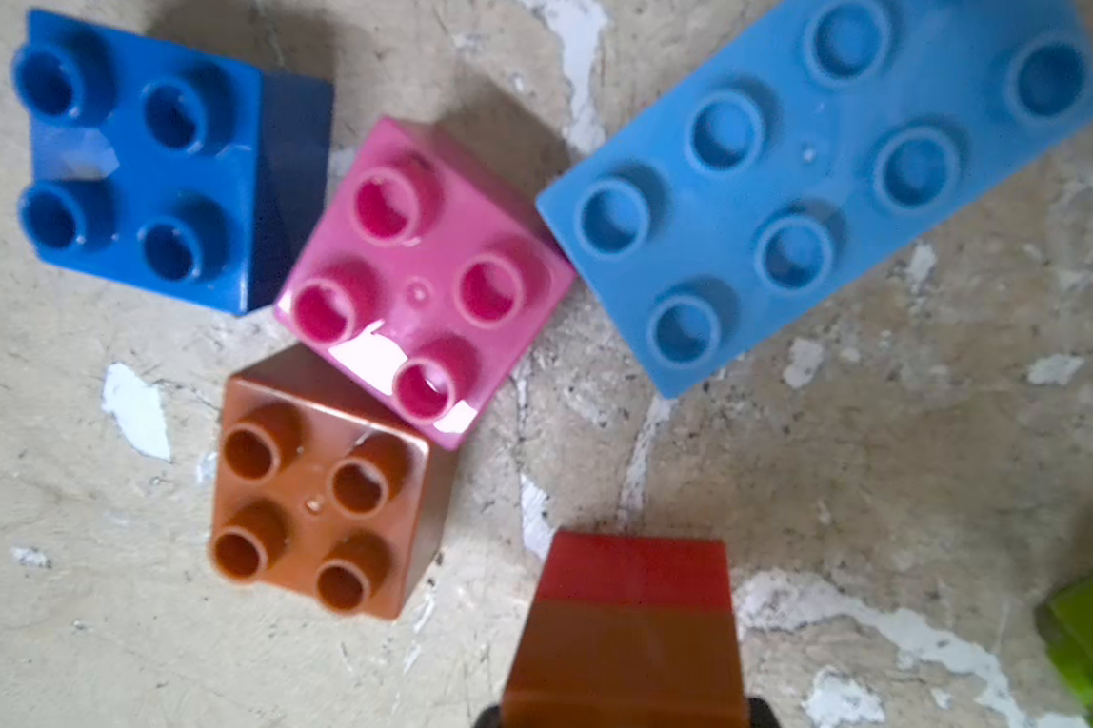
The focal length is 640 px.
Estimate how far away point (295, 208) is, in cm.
9.6
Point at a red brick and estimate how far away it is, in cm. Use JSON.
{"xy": [635, 568], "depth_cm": 10.8}
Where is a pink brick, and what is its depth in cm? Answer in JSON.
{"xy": [422, 271], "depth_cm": 8.7}
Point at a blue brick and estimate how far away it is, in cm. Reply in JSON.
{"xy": [149, 152], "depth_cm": 8.5}
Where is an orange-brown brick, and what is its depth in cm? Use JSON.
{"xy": [323, 499], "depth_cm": 9.7}
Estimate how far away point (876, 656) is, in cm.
12.0
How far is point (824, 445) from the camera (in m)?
0.110
